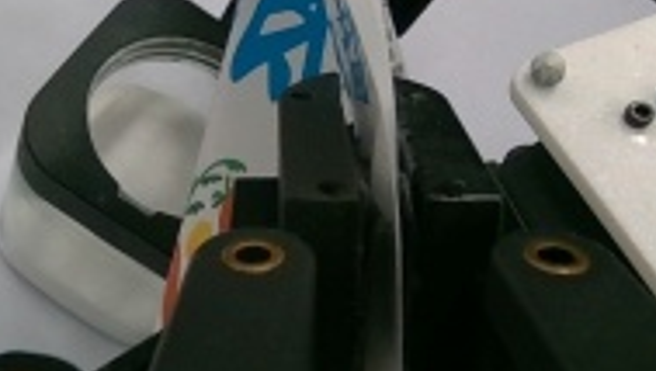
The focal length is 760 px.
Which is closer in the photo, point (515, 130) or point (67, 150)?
point (67, 150)

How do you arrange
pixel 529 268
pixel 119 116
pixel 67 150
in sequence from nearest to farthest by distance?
pixel 529 268, pixel 67 150, pixel 119 116

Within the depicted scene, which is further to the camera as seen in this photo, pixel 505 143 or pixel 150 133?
pixel 505 143

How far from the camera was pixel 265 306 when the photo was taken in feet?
0.22

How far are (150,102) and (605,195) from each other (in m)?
0.20

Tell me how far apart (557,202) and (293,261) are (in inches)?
2.89

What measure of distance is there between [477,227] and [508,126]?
1.022ft

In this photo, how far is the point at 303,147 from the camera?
0.303ft

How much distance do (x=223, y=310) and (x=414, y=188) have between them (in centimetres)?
2.8

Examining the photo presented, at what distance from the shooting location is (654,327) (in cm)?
6.5

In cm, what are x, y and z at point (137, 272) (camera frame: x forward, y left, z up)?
(21.0, 5.3, -2.4)

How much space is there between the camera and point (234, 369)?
0.06 m

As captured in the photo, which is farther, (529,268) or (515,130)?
(515,130)

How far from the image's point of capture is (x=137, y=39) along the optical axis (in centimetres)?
20.8

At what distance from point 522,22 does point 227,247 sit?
0.38 metres

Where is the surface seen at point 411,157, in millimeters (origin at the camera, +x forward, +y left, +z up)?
(89, -10, 3)

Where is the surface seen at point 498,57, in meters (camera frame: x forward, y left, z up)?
(0.404, -0.090, 0.069)

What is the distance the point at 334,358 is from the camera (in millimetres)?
86

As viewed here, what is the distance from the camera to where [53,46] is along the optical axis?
28.6 cm

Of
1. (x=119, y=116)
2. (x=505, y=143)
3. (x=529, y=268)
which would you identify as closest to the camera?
(x=529, y=268)

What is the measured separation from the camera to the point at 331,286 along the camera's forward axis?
0.08 m

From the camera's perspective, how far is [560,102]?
0.12 m

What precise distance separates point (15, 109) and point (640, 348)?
0.827 feet
